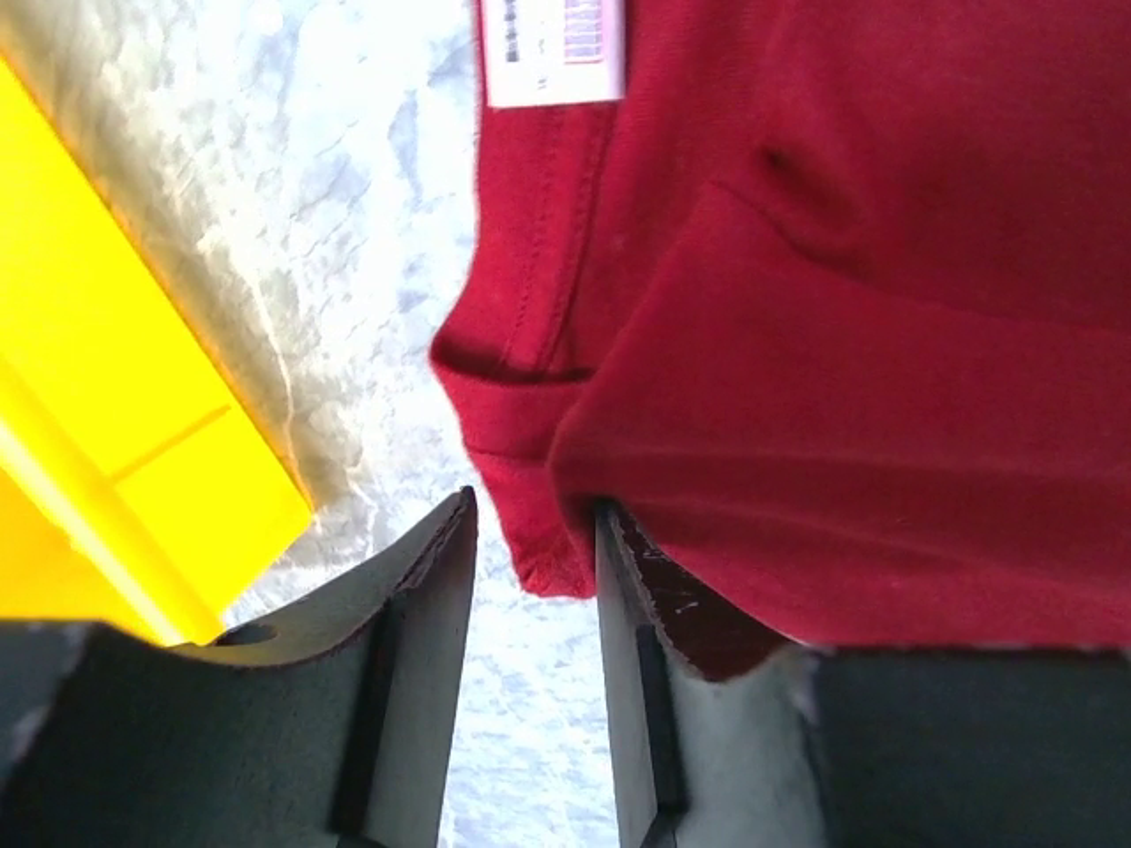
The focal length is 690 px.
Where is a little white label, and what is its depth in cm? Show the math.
Pixel: (555, 52)
Opposite edges: (485, 53), (622, 53)
Span in pixels = 622 − 485 = 137 px
True span ≈ 2.2 cm
Distance from the camera = focal length × true span / span in pixels = 690 × 2.2 / 137 = 11.1 cm
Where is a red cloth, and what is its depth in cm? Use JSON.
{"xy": [796, 304], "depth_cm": 11.5}
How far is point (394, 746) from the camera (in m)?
0.083
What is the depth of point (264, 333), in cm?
19.7
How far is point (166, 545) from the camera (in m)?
0.184
